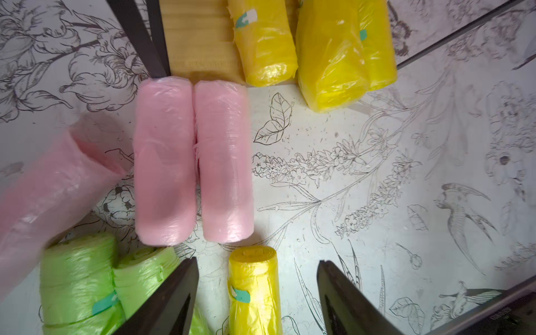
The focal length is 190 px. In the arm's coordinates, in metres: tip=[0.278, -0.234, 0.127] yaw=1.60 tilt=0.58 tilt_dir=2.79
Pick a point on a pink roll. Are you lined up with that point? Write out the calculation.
Pink roll: pixel (220, 98)
Spot straight below the gripper: (238, 228)
Gap right in the image: about -0.017 m
Gap up in the image: about 0.111 m
Image right, in the arm's axes = (cos(yaw), sin(yaw)) = (cos(1.60), sin(1.60)) = (-0.029, 1.000)
Image up, in the arm's axes = (-sin(yaw), cos(yaw)) = (-1.000, -0.029)
Move = gap right * image right + gap up * image up = -0.017 * (-0.029, 1.000) + 0.111 * (-1.000, -0.029) = (-0.111, -0.020) m
Goal = tip + move = (0.278, -0.234) + (-0.111, -0.020) = (0.167, -0.254) m
Distance to move = sqrt((-0.111)^2 + (-0.020)^2) = 0.113 m
Lined up (within 0.02 m)? 0.113 >= 0.02, so no
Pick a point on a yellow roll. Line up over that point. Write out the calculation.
Yellow roll: pixel (254, 277)
Spot straight below the gripper: (238, 228)
Gap right in the image: about 0.015 m
Gap up in the image: about -0.042 m
Image right, in the arm's axes = (cos(yaw), sin(yaw)) = (cos(1.60), sin(1.60)) = (-0.029, 1.000)
Image up, in the arm's axes = (-sin(yaw), cos(yaw)) = (-1.000, -0.029)
Move = gap right * image right + gap up * image up = 0.015 * (-0.029, 1.000) + (-0.042) * (-1.000, -0.029) = (0.042, 0.016) m
Goal = tip + move = (0.278, -0.234) + (0.042, 0.016) = (0.320, -0.218) m
Distance to move = sqrt(0.042^2 + 0.016^2) = 0.045 m
Lined up to begin with (within 0.02 m)? 0.045 >= 0.02, so no
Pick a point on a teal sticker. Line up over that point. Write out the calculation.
Teal sticker: pixel (110, 299)
Spot straight below the gripper: (238, 228)
Gap right in the image: about -0.105 m
Gap up in the image: about -0.050 m
Image right, in the arm's axes = (cos(yaw), sin(yaw)) = (cos(1.60), sin(1.60)) = (-0.029, 1.000)
Image up, in the arm's axes = (-sin(yaw), cos(yaw)) = (-1.000, -0.029)
Move = gap right * image right + gap up * image up = -0.105 * (-0.029, 1.000) + (-0.050) * (-1.000, -0.029) = (0.053, -0.104) m
Goal = tip + move = (0.278, -0.234) + (0.053, -0.104) = (0.331, -0.338) m
Distance to move = sqrt(0.053^2 + (-0.104)^2) = 0.117 m
Lined up to begin with (within 0.02 m)? 0.117 >= 0.02, so no
